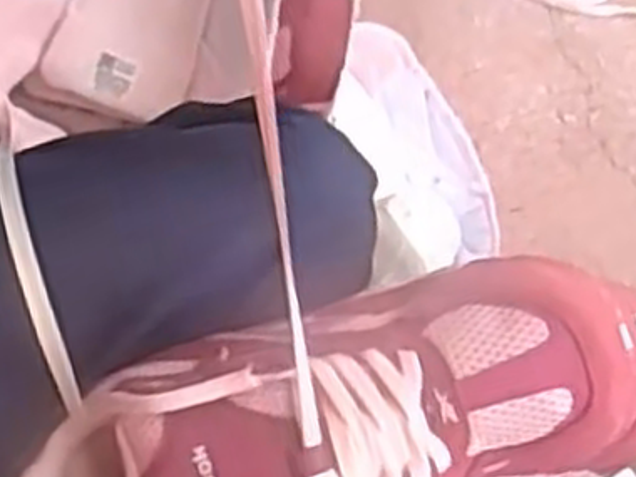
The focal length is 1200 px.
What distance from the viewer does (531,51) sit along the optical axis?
1.02 metres

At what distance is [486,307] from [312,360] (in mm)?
77

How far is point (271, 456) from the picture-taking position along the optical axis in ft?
1.47

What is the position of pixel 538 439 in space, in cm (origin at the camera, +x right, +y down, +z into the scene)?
(8.8, 8.0, 49.1)

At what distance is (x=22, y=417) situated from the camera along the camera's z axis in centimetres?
47.2

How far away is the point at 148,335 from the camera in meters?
0.48

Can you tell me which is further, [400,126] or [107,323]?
[400,126]

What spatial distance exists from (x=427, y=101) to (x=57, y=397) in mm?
484

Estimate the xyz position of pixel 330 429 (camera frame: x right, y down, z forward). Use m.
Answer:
(0.004, 0.071, 0.452)

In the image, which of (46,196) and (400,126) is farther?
(400,126)

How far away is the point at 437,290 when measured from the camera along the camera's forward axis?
1.661 ft

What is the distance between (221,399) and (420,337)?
86 mm

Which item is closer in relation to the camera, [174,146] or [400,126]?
[174,146]

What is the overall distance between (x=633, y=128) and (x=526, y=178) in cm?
11.1

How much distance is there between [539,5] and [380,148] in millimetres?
236

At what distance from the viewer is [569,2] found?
40.75 inches

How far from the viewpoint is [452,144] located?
909 mm

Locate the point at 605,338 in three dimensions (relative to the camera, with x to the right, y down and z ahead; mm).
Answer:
(114, 40, 488)

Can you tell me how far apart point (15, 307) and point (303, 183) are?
13.5cm

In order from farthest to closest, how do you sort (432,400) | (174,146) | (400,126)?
(400,126) → (174,146) → (432,400)

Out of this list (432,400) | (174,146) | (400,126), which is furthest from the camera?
(400,126)

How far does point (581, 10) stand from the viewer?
3.393 ft

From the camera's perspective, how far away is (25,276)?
0.48 m
